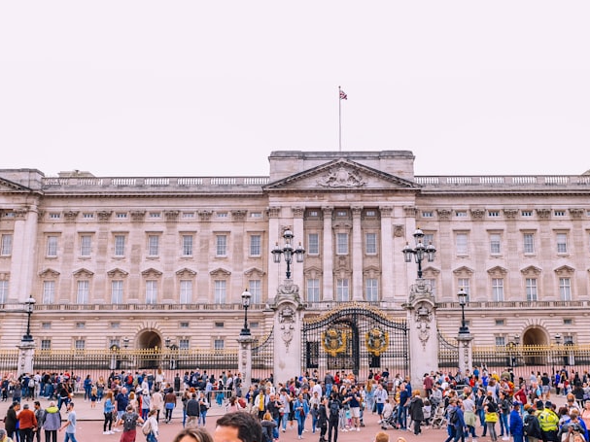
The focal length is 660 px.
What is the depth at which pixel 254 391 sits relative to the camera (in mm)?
27416

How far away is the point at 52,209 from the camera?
6082 centimetres

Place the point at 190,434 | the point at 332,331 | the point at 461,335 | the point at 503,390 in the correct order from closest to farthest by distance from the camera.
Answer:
the point at 190,434 → the point at 503,390 → the point at 461,335 → the point at 332,331

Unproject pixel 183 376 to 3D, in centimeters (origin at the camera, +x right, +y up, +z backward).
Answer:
(-741, -1036, -4472)

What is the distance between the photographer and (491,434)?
22.4 meters

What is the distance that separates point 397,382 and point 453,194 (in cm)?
3071

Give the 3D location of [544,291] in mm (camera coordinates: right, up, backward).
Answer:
(22344, -6360, -57605)

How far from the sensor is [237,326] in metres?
57.8

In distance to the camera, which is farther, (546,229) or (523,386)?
(546,229)

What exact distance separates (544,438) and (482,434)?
739 centimetres

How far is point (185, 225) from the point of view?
60585mm

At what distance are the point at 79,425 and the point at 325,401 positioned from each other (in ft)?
34.7

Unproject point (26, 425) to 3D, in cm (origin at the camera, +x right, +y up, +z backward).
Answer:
(-796, -610, -2031)

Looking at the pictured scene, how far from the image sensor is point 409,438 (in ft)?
75.9

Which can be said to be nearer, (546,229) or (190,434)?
(190,434)

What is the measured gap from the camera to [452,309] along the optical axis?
5635cm

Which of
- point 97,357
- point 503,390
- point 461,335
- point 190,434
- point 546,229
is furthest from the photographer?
point 546,229

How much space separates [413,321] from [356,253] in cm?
2478

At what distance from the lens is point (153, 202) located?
6063 centimetres

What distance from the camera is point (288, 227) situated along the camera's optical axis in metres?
58.2

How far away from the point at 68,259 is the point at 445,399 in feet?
142

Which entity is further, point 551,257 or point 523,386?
point 551,257

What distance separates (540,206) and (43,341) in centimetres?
4575
